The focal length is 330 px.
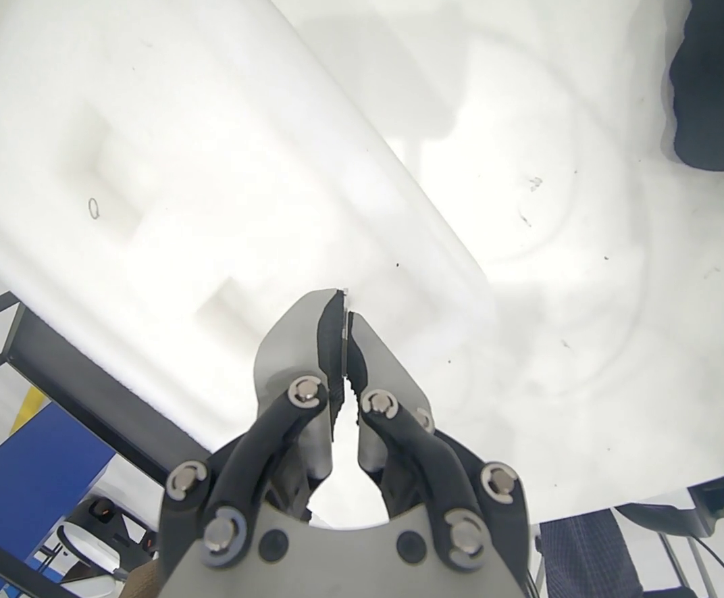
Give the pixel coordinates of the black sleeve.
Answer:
(722, 70)

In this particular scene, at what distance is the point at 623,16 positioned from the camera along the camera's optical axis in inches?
4.42

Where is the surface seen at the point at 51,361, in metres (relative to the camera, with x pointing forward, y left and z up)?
(0.666, 0.710, -0.141)

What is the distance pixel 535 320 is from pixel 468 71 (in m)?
0.12

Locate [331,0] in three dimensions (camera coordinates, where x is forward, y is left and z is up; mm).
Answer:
(126, 12, 116)

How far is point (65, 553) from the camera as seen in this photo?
197.1cm

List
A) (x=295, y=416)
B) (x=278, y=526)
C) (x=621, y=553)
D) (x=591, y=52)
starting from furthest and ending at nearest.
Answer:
(x=621, y=553)
(x=591, y=52)
(x=295, y=416)
(x=278, y=526)

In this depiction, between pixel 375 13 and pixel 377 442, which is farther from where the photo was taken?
pixel 375 13

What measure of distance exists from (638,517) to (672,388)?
0.69 meters

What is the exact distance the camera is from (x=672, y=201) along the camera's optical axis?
0.14 metres

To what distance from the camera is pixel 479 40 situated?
0.12m

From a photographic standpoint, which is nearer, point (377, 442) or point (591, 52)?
point (377, 442)

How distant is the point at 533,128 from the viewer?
134 millimetres

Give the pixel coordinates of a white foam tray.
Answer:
(136, 157)

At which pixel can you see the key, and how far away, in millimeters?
(344,335), 125 millimeters

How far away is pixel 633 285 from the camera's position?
0.15m

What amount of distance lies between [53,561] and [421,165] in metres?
3.73

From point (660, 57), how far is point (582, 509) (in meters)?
0.28

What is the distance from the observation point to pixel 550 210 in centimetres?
14.7

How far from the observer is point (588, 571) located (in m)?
0.60
